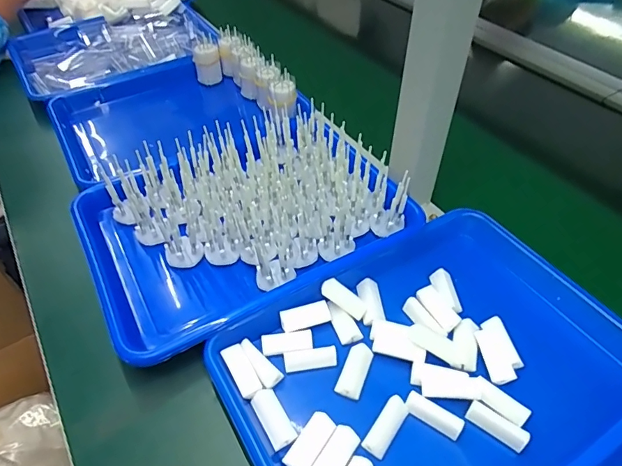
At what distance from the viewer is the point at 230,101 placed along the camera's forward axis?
29.22 inches

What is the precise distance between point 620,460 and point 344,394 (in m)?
0.213

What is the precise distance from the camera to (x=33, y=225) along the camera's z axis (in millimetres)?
553

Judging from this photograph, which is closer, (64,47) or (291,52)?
(64,47)

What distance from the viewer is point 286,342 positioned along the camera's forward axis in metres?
0.399

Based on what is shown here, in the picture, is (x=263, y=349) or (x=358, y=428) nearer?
(x=358, y=428)

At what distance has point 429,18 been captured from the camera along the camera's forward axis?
0.375 m

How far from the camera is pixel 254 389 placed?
367 millimetres

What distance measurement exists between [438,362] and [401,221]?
161 millimetres

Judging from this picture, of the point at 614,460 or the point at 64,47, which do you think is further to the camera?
the point at 64,47

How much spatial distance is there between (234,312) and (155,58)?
0.527 metres

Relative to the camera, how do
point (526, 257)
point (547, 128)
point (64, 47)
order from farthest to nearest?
point (547, 128) → point (64, 47) → point (526, 257)

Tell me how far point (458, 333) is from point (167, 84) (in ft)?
1.940

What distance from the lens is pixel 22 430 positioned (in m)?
0.599

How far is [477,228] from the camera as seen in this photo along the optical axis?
48.1 cm

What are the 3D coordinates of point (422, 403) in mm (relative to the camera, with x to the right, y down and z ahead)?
(89, 137, 357)

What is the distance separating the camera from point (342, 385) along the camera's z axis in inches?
14.77

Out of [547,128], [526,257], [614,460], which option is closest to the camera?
[614,460]

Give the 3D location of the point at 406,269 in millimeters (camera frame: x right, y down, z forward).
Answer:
(101, 39, 473)

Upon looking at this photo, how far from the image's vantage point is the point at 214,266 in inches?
18.19

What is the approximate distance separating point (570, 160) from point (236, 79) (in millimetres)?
886

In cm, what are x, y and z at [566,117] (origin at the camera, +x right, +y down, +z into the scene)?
(62.1, -28.1, 108.1)

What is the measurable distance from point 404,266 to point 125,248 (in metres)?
0.307
